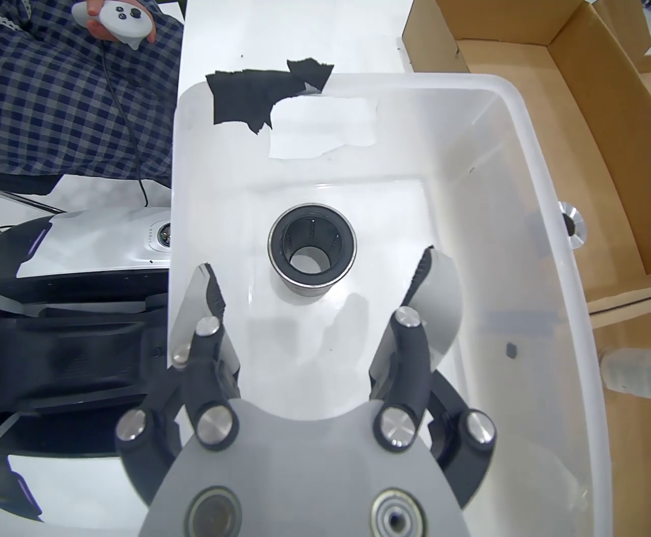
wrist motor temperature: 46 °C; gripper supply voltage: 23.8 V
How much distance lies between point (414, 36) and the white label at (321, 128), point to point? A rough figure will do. 20 cm
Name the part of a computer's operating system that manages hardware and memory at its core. The kernel
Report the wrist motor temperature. 46 °C
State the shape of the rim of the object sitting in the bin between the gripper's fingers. The rim is circular.
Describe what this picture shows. A two-fingered gripper is held over a translucent plastic bin with a dark, metal-rimmed hollow cylinder inside, while a cardboard box sits to the right and a person in checkered clothing holds a game controller at the upper left.
